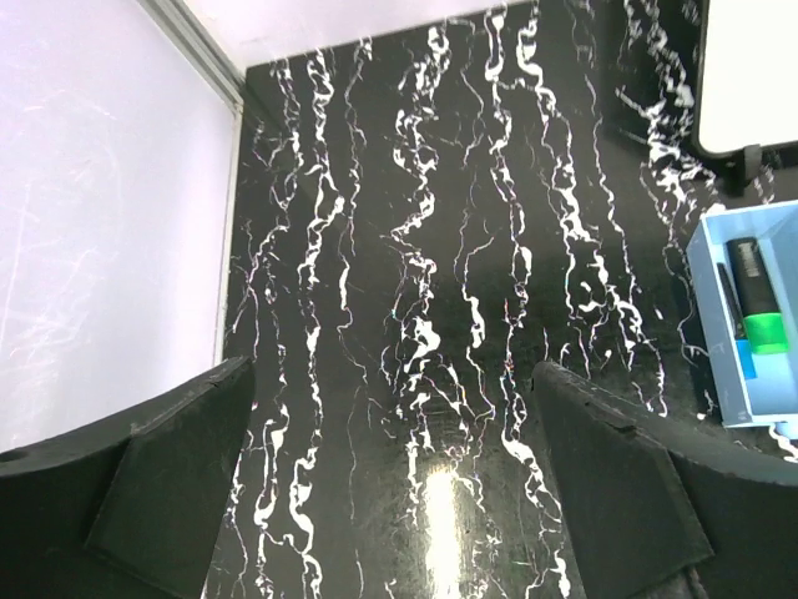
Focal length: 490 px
* **fingertip plane to the light blue pen bin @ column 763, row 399:** 12.0 cm
* **lateral gap from the gripper to the blue-ended pen:** Right: 29.6 cm
* **the blue-ended pen ahead of fingertips along the gripper's pointing direction:** 14.7 cm
* **the light blue pen bin left/right from fingers:** Right: 30.6 cm
